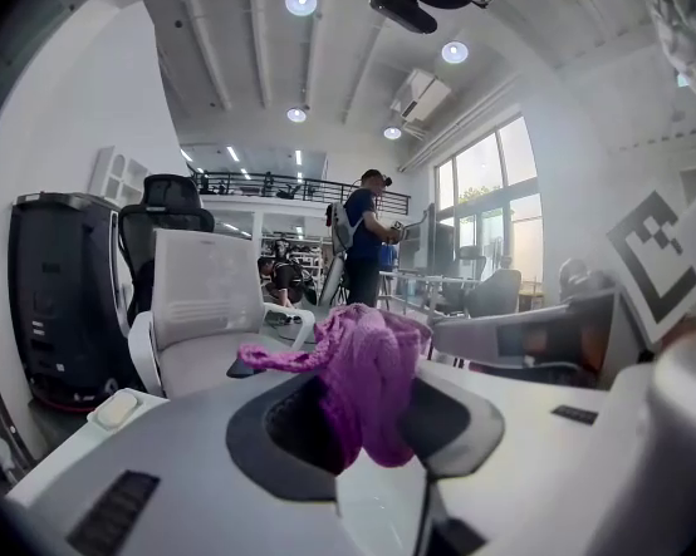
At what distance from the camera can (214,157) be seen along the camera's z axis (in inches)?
200.27

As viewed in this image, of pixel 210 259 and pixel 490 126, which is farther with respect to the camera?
pixel 490 126

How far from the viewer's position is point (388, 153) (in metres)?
5.78

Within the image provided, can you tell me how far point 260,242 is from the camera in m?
5.28

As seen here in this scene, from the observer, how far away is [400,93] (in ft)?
11.25

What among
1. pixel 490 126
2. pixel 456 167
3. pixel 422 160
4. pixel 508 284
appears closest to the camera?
pixel 508 284

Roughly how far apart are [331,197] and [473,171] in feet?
13.99

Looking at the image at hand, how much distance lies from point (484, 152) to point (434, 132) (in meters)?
1.67

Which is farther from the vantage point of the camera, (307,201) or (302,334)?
(307,201)

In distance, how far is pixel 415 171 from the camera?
19.461 ft

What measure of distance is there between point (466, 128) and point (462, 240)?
119.78 inches

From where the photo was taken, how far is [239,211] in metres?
5.00

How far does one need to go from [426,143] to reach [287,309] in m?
6.27

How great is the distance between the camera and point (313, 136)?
5242 mm

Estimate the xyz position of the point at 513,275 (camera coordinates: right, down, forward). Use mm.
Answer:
(956, -4, 888)

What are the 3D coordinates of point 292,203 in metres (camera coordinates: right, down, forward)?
(-1.663, -2.174, 5.273)

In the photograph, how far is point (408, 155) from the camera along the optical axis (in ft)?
19.09

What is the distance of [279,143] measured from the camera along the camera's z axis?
5.14 m

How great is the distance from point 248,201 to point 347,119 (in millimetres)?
4074

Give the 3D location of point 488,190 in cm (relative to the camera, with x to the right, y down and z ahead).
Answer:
(336.3, -209.8, 364.7)

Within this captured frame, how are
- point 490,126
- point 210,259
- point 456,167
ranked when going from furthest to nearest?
point 456,167, point 490,126, point 210,259

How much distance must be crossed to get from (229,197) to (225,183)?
0.77 metres

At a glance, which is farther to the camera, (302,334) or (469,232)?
(469,232)
